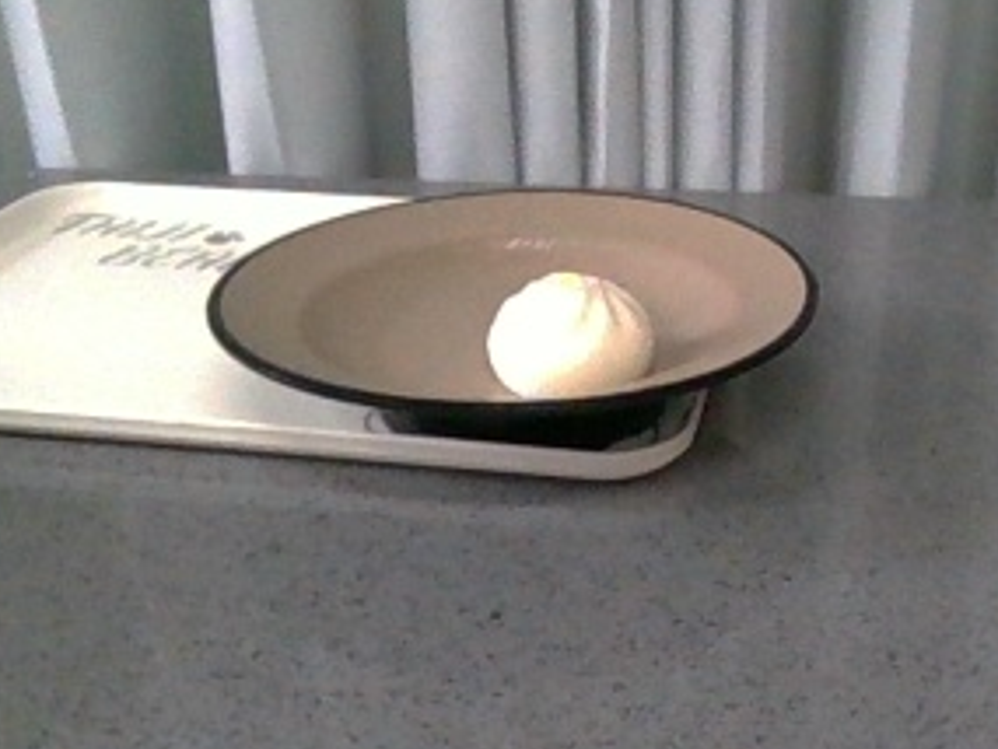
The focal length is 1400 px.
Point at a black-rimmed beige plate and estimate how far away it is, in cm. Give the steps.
Position in the image: (365, 306)
Opposite edges: (208, 304), (803, 325)
Apparent size = sqrt((803 - 208)^2 + (325 - 304)^2) = 595 px
Real size: about 21.4 cm
Depth = focal length * real size / apparent size = 1400 * 21.4 / 595 = 50.4 cm
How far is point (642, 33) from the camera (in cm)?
75.0
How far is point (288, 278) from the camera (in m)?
0.547
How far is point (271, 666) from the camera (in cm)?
39.3
